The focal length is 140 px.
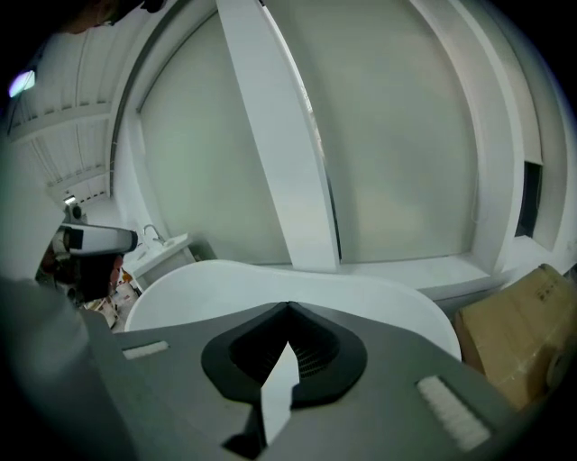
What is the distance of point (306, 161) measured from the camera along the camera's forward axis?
45.4cm

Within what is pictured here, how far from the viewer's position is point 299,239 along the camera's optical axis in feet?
1.96

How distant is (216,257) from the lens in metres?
1.16

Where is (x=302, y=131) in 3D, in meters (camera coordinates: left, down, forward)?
(-0.043, -0.358, 0.410)

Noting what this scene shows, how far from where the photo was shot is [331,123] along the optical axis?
1.621 feet

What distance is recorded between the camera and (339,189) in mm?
610

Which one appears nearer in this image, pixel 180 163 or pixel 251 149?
pixel 251 149

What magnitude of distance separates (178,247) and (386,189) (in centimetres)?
135.5

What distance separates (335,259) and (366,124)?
618 millimetres

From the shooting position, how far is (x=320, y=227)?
0.54 m

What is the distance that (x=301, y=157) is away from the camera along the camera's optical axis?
0.45m

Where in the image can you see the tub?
[270,281]

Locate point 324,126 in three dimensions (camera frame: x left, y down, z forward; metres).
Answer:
(-0.152, -0.477, 0.509)

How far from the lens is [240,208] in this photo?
0.84 metres

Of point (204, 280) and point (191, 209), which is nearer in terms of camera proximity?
point (204, 280)

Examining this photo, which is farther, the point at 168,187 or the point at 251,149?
the point at 168,187

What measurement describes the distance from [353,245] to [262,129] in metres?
0.70

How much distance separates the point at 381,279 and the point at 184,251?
128.1 cm
